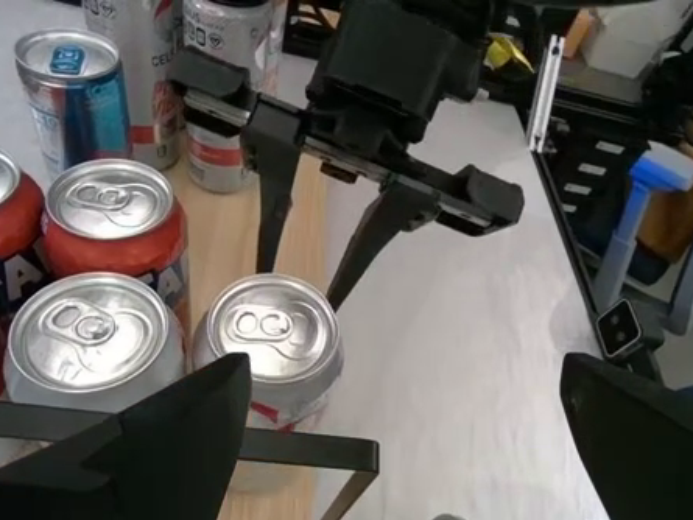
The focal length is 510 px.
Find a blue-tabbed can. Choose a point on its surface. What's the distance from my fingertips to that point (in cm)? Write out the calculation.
Where the fingertips would meet: pixel (402, 374), depth ≈ 11.0 cm
Blue-tabbed can: pixel (69, 69), depth ≈ 26.6 cm
Forward = object depth - fingertip depth = 26.6 - 11.0 = 15.6 cm
Right of the fingertips ≈ -16.3 cm
Down from the fingertips ≈ -13.5 cm
Distance = √(forward² + right² + down²) = √(15.6² + (-16.3)² + (-13.5)²) = 26.3 cm
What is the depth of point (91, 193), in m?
0.229
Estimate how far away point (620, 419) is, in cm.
8.5
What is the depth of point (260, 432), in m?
0.164
